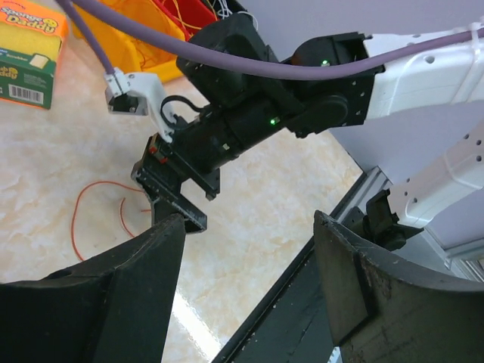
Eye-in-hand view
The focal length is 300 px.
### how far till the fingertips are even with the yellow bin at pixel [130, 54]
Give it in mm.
339 mm.

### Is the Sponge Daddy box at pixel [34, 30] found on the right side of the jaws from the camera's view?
No.

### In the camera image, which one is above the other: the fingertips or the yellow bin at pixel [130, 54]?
The yellow bin at pixel [130, 54].

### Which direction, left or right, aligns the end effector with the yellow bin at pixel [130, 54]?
Left.

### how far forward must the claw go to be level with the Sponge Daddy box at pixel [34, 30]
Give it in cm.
29.8 cm.

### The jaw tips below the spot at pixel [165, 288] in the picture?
No.

